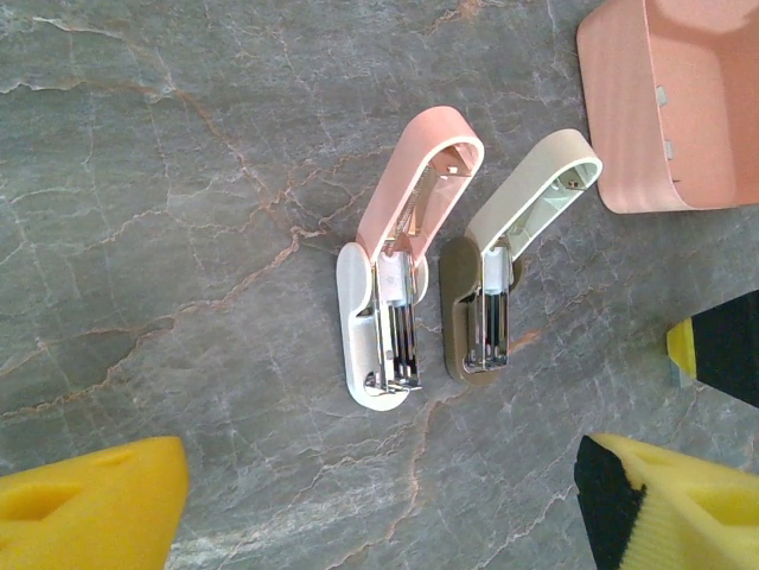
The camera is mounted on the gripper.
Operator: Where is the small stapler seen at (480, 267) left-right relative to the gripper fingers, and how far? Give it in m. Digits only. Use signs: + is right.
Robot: 0.041
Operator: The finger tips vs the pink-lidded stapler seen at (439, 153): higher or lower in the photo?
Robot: lower
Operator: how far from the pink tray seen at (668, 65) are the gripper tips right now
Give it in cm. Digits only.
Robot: 35.0
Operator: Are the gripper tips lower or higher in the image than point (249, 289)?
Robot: lower
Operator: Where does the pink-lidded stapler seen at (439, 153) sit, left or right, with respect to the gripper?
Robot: right
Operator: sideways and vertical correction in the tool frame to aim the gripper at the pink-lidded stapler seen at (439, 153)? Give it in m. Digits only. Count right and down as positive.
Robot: [0.017, -0.047]
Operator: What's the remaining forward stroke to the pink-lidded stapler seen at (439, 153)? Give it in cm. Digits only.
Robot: 7.2
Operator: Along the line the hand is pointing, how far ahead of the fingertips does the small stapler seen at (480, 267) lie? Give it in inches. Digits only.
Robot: 4.3
